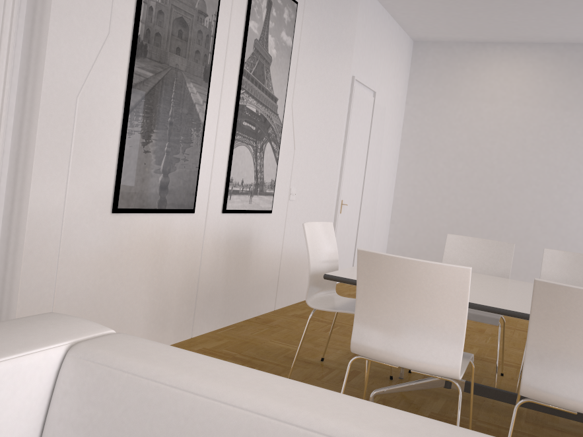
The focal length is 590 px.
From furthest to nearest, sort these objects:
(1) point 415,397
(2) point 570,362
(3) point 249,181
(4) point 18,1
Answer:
(3) point 249,181 → (1) point 415,397 → (4) point 18,1 → (2) point 570,362

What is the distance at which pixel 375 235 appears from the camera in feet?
27.5

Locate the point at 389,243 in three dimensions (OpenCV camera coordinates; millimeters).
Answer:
(1509, 377, 9023)

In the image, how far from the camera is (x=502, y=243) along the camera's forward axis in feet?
13.8

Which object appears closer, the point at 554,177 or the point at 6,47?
the point at 6,47

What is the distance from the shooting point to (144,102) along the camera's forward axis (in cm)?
328

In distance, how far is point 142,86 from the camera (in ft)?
10.6

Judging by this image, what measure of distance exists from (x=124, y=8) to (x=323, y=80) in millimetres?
2785

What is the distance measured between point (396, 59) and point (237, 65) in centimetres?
459

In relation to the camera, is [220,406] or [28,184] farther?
[28,184]

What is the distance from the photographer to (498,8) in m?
6.86

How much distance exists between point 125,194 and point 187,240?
2.40 ft

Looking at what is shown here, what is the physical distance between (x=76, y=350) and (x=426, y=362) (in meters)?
1.74

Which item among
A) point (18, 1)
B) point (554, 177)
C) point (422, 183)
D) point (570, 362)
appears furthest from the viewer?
point (422, 183)

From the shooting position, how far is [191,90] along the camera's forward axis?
3657 mm

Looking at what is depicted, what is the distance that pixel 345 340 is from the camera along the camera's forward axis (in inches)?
179

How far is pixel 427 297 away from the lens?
2406 millimetres

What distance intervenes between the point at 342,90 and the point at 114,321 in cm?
362

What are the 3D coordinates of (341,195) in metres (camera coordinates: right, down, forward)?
(0.58, -0.27, 6.83)

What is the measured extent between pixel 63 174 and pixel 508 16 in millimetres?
6127

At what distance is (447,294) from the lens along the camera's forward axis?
2375 mm

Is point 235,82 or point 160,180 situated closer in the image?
point 160,180

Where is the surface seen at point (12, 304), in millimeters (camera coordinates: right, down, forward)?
(-1297, 400, 2732)
